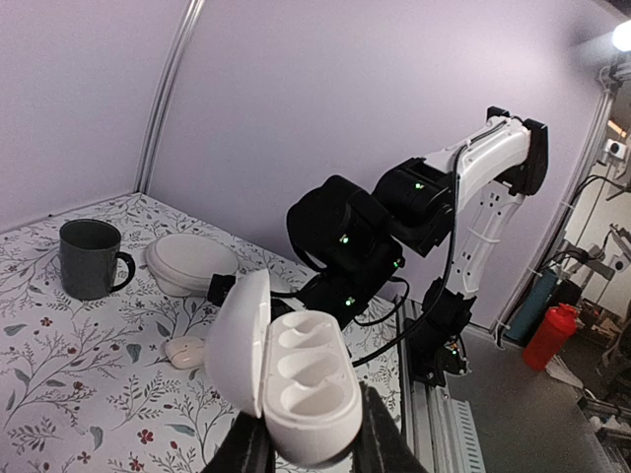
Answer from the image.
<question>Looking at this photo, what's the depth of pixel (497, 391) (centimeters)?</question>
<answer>I'd say 53.0 cm.</answer>
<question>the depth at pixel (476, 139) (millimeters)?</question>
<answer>Roughly 362 mm.</answer>
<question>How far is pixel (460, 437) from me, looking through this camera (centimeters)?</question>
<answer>I'd estimate 39.7 cm.</answer>
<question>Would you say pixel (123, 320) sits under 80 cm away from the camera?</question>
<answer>yes</answer>
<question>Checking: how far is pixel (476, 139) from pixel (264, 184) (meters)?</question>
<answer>Estimated: 0.523 m.</answer>
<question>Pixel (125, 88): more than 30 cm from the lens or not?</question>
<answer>yes</answer>
